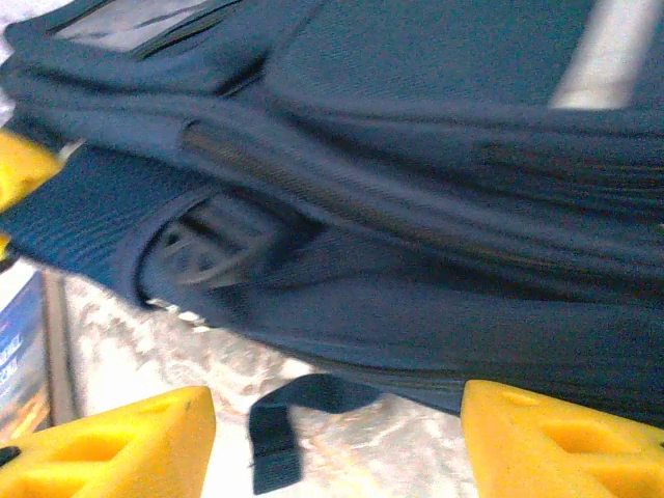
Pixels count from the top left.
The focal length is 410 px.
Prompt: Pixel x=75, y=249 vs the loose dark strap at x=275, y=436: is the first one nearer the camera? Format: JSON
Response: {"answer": true}

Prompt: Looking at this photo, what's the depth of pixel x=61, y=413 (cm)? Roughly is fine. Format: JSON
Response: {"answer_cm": 30}

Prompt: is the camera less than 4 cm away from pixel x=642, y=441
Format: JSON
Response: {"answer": false}

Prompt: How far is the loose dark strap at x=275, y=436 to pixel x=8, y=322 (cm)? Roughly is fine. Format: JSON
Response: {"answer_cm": 32}

